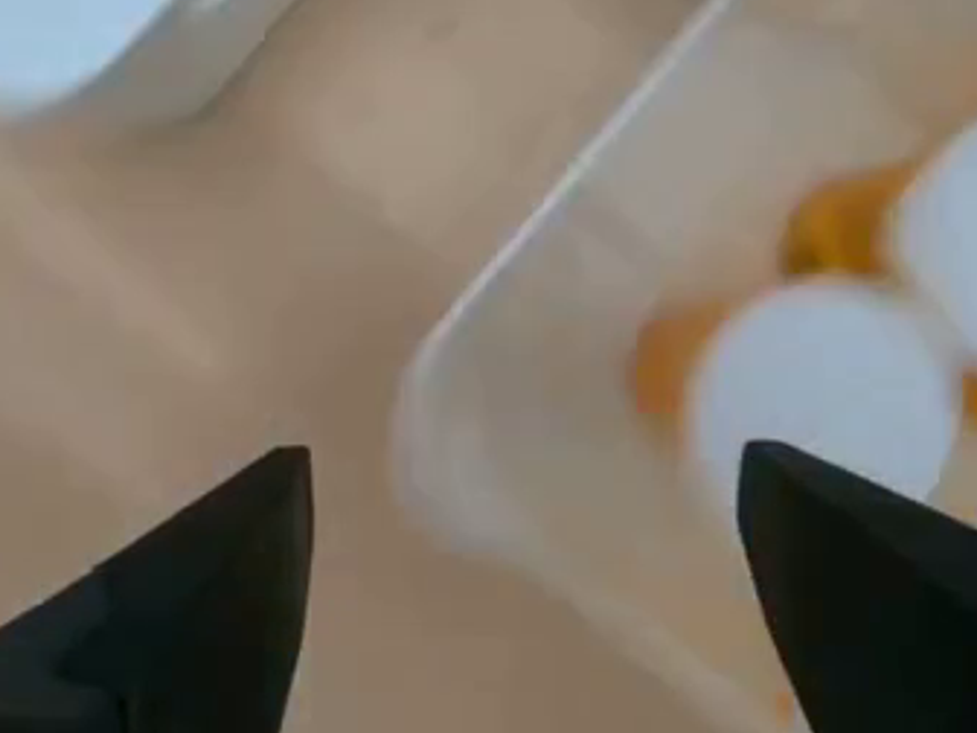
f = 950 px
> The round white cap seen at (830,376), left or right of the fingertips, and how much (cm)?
right 5.3 cm
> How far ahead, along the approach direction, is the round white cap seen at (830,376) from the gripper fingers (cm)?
4.8 cm
